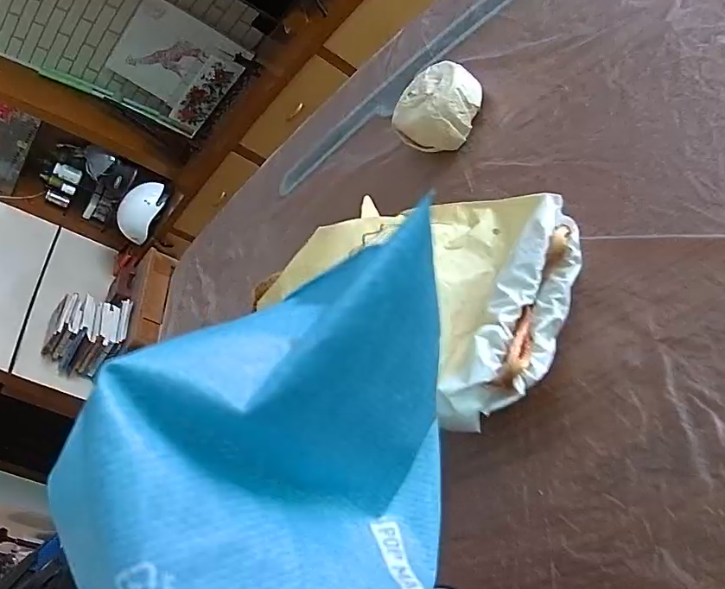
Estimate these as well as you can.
Checking: how far is the crumpled paper ball seen at x=437, y=106 from the yellow paper wrapper seen at x=496, y=281? Answer: Approx. 12 cm.
How far is the yellow paper wrapper seen at x=496, y=281 from me, looking through this camera? Answer: Approx. 19 cm.
What is the distance between the camera and the surface at x=103, y=109? Answer: Approx. 201 cm.
From this vantage point, how far off is the surface at x=263, y=72? Answer: Approx. 178 cm.
Depth estimate for the crumpled paper ball seen at x=437, y=106, please. Answer: Approx. 27 cm.
